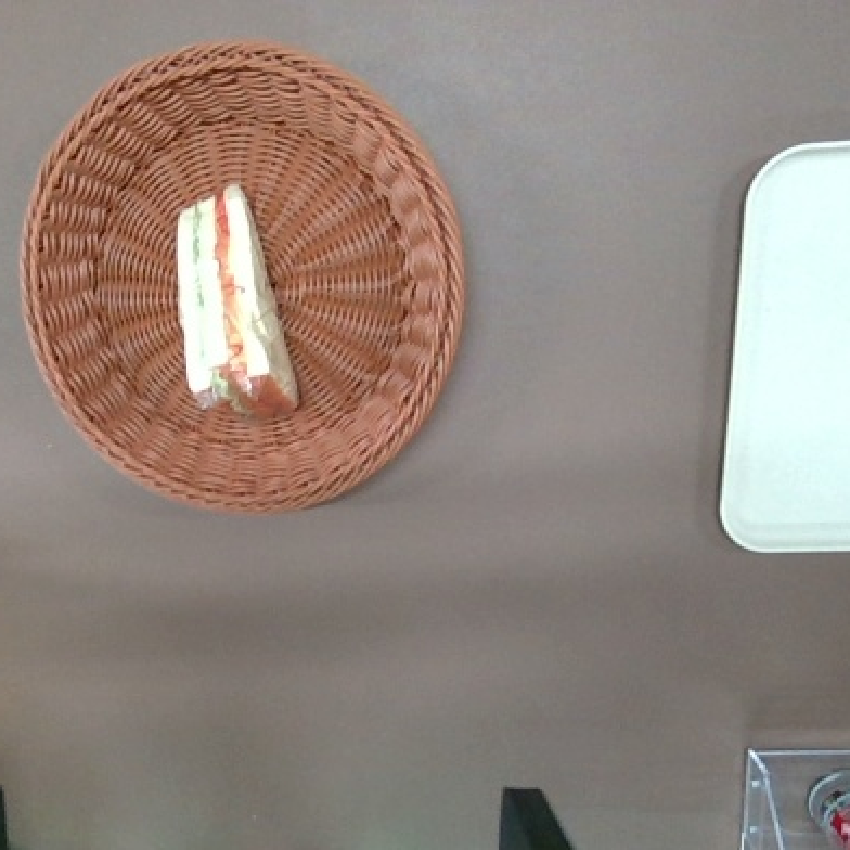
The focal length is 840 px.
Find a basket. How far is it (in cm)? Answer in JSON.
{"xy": [89, 369], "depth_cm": 59.1}
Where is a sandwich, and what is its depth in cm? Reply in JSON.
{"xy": [233, 304], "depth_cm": 51.0}
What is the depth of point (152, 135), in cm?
54.8
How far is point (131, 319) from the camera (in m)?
0.597
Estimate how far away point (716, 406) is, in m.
0.569
